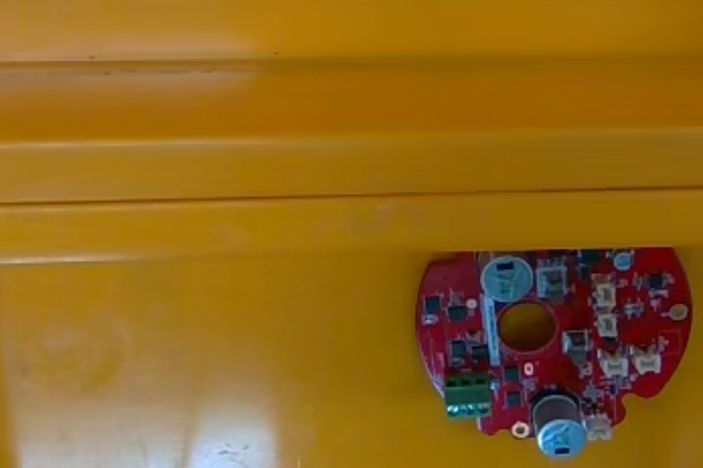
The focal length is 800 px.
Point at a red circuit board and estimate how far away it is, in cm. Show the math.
Position in the image: (651, 315)
Edge pixels: (420, 346), (688, 340)
Span in pixels = sqrt((688 - 420)**2 + (346 - 340)**2) = 268 px
Actual span ~ 9.0 cm
Distance = focal length * actual span / span in pixels = 800 * 9.0 / 268 = 26.9 cm
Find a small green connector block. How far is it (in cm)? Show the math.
Position in the image: (464, 396)
Edge pixels: (444, 396), (489, 396)
Span in pixels = 489 - 444 = 45 px
Actual span ~ 1.5 cm
Distance = focal length * actual span / span in pixels = 800 * 1.5 / 45 = 26.7 cm
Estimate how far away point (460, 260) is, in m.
0.261
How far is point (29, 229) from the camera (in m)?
0.185
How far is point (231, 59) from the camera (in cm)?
23.7
